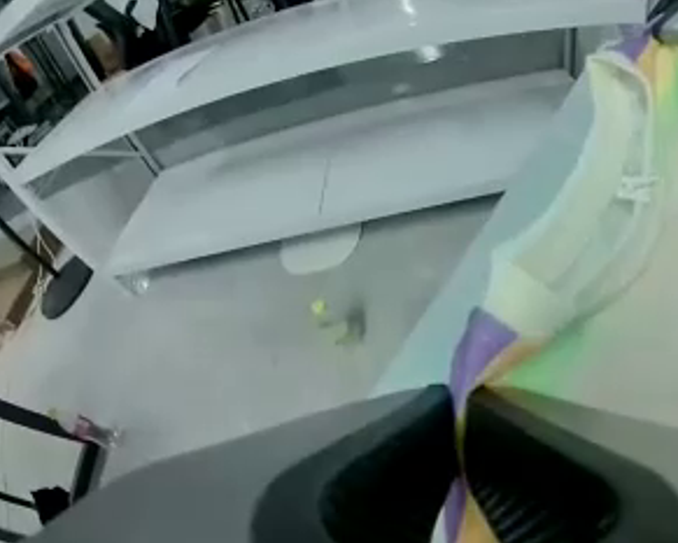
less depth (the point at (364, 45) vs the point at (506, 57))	the point at (364, 45)
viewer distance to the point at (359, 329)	0.974 m
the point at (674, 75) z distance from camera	0.132 m
